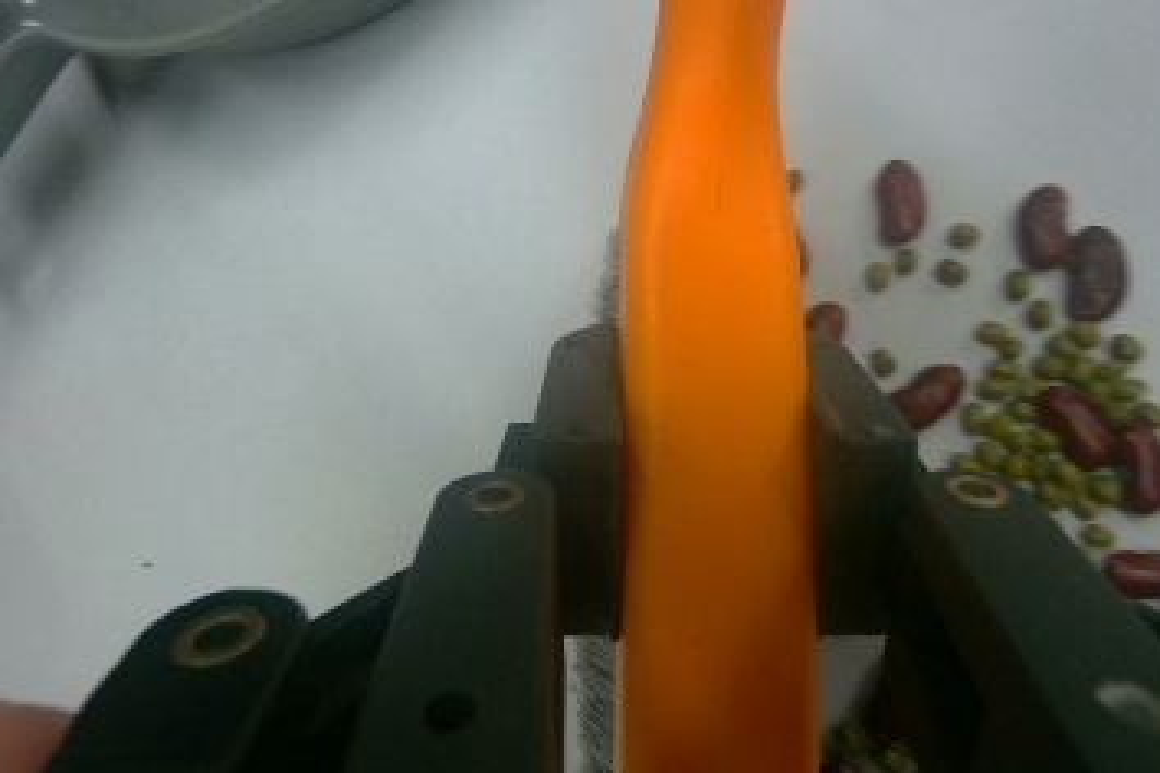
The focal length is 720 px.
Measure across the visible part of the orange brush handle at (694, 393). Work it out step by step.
Actual size ≈ 2.2 cm
Edges: (624, 393), (804, 393)
Apparent size = 804 − 624 = 180 px
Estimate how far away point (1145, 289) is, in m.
0.126
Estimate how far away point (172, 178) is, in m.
0.198
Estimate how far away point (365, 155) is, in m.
0.180
